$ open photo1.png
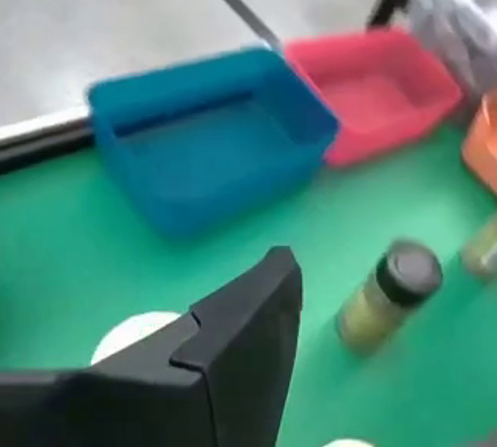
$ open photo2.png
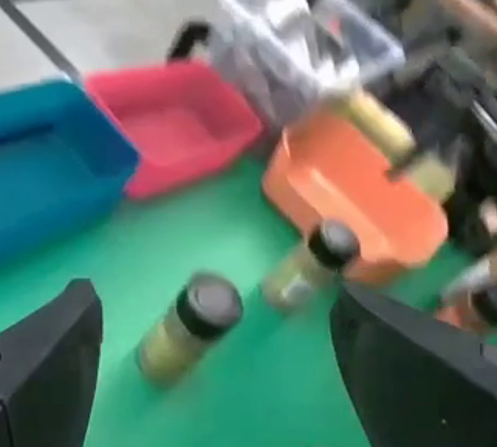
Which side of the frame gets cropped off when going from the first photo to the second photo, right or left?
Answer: Left.
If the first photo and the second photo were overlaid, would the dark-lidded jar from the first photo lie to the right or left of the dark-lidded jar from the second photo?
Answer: Right.
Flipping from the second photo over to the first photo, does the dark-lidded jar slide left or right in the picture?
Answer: Right.
